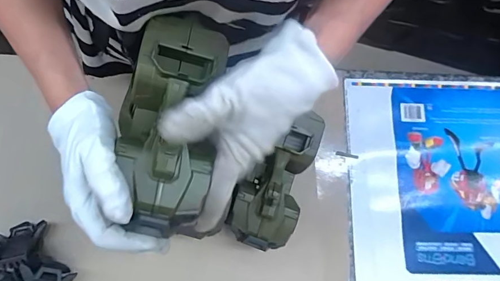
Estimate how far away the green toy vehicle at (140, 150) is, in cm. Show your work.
Edge pixels: (182, 16), (153, 236)
True size ≈ 19.3 cm
Apparent size = sqrt((182 - 153)^2 + (236 - 16)^2) = 222 px
Focal length ≈ 380 px
Depth = focal length * true size / apparent size = 380 * 19.3 / 222 = 33.0 cm
